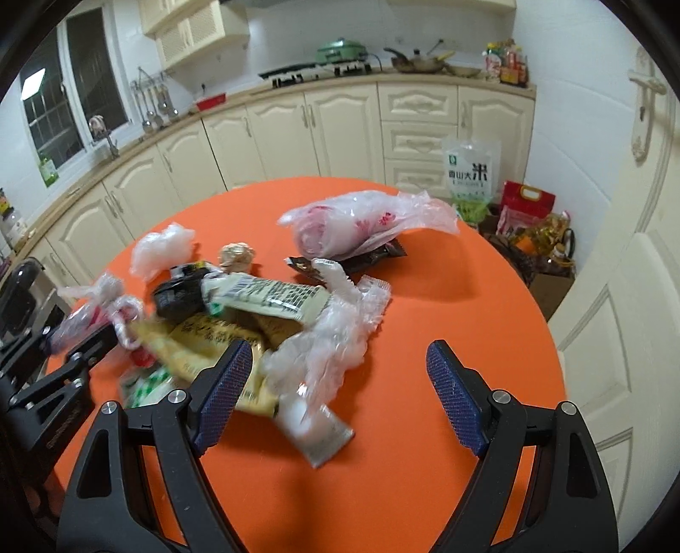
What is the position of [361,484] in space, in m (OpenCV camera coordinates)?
(0.013, 0.107, 0.102)

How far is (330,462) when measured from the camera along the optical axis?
0.11m

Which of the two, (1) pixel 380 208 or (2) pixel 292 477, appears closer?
(2) pixel 292 477

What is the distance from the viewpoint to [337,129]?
128.9 centimetres

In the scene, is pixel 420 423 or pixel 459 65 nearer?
pixel 420 423

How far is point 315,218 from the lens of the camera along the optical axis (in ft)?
0.59

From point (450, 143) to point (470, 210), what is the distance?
372 mm

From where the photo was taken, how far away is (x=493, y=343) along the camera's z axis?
14.6cm

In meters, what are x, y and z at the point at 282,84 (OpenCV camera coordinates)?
(-0.337, -1.177, 1.293)

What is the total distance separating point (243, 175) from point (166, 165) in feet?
1.85

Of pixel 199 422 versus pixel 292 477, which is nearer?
pixel 199 422

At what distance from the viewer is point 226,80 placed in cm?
156.9

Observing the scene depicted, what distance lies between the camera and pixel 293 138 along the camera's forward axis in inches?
54.35

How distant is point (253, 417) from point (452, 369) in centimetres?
11.6

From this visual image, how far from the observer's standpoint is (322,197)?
0.30 m

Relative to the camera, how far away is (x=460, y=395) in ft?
0.24

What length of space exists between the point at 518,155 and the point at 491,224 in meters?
0.48

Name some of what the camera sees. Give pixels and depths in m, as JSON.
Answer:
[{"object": "knotted bag", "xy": [361, 226], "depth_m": 0.184}, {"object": "table", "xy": [446, 319], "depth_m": 0.164}]
